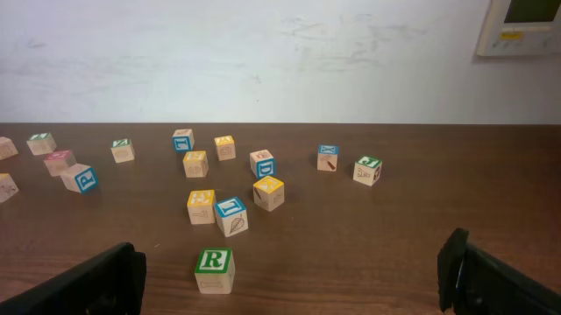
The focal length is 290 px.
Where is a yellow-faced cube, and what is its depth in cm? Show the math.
Location: (267, 187)
Edges: (269, 176), (269, 210)
Apparent span = 210 - 176 = 34 px
True span ≈ 4.5 cm
Depth = focal length * true span / apparent span = 290 * 4.5 / 34 = 38.4 cm
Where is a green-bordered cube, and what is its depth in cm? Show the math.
Location: (215, 270)
Edges: (214, 248), (214, 293)
Apparent span = 293 - 248 = 45 px
True span ≈ 4.2 cm
Depth = focal length * true span / apparent span = 290 * 4.2 / 45 = 27.1 cm
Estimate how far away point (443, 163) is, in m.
0.472
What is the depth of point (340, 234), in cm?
33.7
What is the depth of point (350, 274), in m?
0.287
